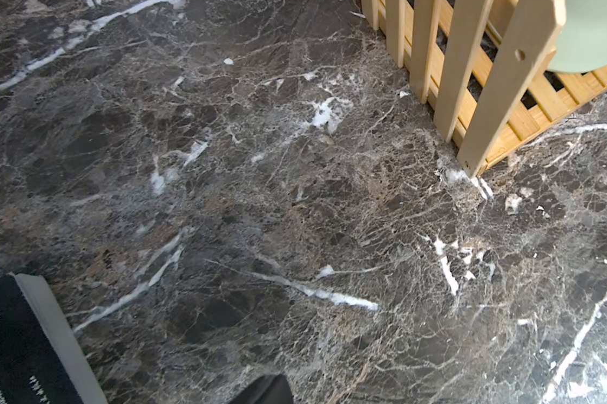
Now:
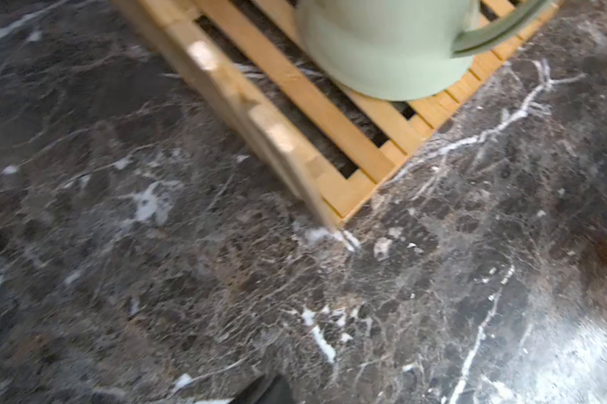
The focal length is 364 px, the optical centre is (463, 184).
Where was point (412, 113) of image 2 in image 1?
[561, 85]
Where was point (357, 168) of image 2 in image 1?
[507, 122]
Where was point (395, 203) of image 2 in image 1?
[529, 165]
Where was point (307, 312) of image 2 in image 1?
[439, 242]
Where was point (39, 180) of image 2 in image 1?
[246, 74]
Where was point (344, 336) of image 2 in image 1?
[468, 274]
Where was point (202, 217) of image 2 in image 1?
[364, 135]
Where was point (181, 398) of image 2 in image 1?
[322, 285]
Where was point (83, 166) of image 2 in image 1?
[280, 71]
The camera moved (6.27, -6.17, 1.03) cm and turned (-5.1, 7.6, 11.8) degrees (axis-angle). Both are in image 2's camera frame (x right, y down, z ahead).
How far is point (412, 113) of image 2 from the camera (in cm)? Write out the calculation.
Match in image 1: (561, 85)
Lens distortion: small
Corrected for the turn = (561, 85) rotated by (5.1, -7.6, -11.8) degrees = (488, 39)
Shift in x = 488 - 412 = 76 px
Pixels from centre = 488 - 463 = 25 px
Depth = (focal length * move right - pixels from centre * move ahead) / shift = (364 * 6.27 - 25 * 1.03) / 76 = (2282.28 - 25.75) / 76 = 2256.53 / 76 = 29.7 cm
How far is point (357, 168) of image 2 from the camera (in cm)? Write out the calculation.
Match in image 1: (507, 122)
Lens distortion: small
Corrected for the turn = (507, 122) rotated by (5.1, -7.6, -11.8) degrees = (442, 86)
Shift in x = 442 - 357 = 85 px
Pixels from centre = 442 - 463 = -21 px
Depth = (focal length * move right - pixels from centre * move ahead) / shift = (364 * 6.27 - (-21) * 1.03) / 85 = (2282.28 - (-21.63)) / 85 = 2303.91 / 85 = 27.1 cm
